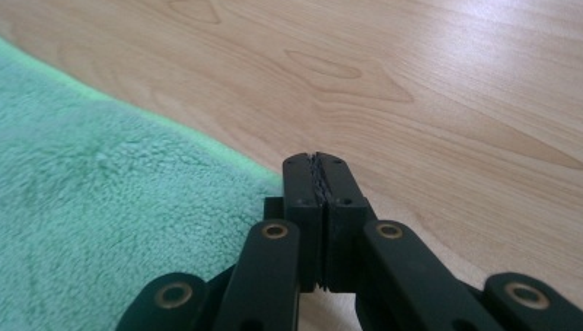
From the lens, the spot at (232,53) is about 0.147 m away.
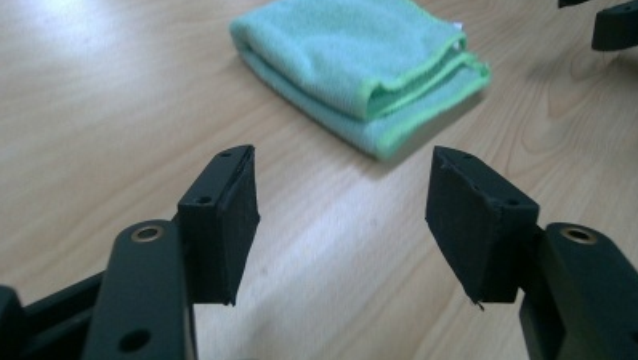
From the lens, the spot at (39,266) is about 0.141 m away.
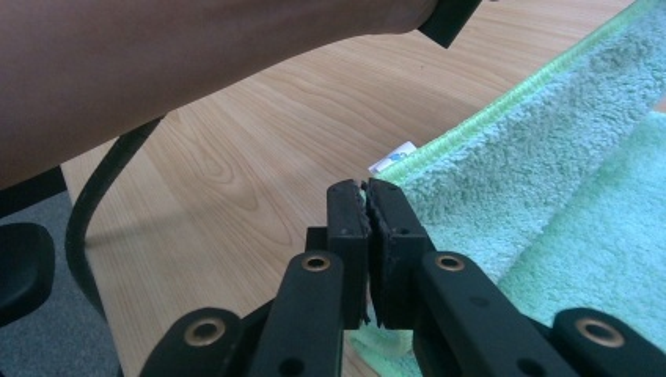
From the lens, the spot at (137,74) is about 0.128 m away.
